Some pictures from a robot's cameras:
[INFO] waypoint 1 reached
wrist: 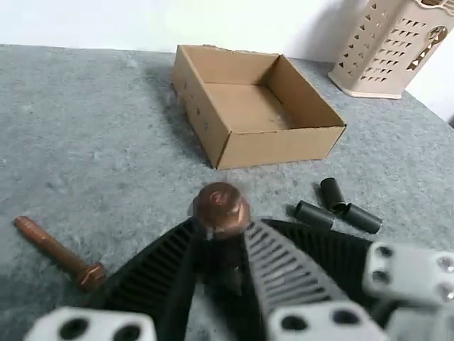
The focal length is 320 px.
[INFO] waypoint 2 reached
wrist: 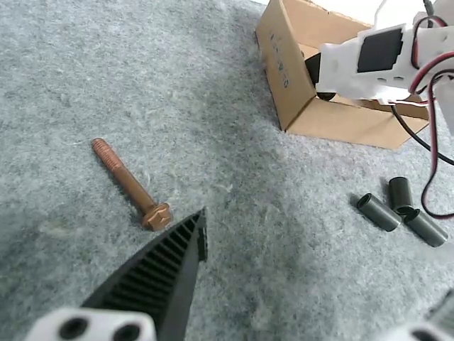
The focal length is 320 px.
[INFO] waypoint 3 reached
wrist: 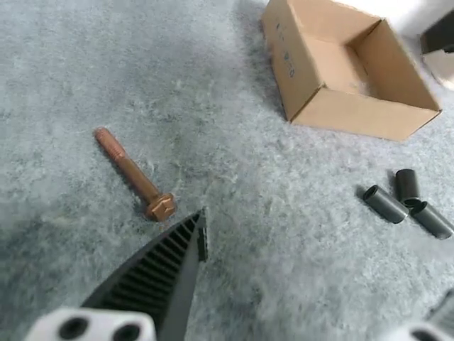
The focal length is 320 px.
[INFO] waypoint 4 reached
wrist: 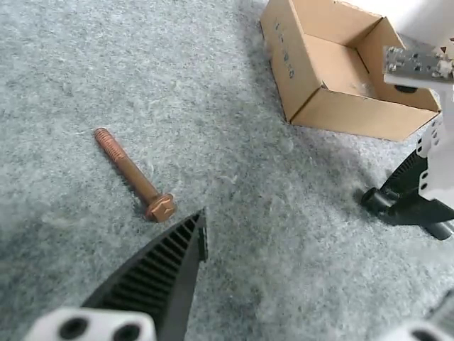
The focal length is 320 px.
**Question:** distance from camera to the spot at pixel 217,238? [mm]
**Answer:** 211 millimeters

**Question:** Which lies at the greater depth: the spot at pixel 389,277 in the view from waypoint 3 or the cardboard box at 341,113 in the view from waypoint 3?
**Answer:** the cardboard box at 341,113 in the view from waypoint 3

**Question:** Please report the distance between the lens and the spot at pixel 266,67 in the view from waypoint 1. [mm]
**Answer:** 443 millimeters

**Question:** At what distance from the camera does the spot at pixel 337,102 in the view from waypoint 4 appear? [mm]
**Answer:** 277 millimeters

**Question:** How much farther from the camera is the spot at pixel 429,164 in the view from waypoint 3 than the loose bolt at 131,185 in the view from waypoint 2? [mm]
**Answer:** 146 millimeters

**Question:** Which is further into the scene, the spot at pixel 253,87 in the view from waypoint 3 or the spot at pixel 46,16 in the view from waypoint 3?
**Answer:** the spot at pixel 253,87 in the view from waypoint 3

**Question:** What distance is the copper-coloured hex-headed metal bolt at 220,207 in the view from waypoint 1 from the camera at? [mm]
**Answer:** 103 millimeters

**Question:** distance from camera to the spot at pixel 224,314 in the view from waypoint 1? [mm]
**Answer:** 221 millimeters

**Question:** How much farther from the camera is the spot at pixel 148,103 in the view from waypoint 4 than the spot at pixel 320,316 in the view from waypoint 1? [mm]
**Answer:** 175 millimeters

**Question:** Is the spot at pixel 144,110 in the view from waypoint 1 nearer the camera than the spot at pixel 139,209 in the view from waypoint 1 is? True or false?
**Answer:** false

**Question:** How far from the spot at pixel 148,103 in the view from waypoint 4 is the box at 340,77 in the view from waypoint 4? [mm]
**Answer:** 235 millimeters

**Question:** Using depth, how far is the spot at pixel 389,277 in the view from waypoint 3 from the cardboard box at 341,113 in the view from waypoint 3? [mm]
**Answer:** 143 millimeters

